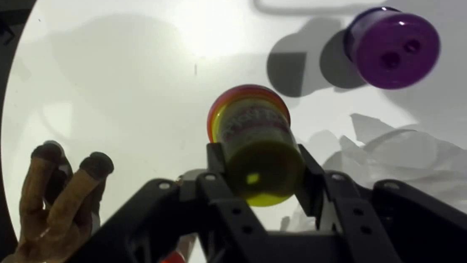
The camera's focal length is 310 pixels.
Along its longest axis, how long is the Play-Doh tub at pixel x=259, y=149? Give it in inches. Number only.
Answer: 2.8
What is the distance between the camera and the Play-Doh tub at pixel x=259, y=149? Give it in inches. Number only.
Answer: 5.7
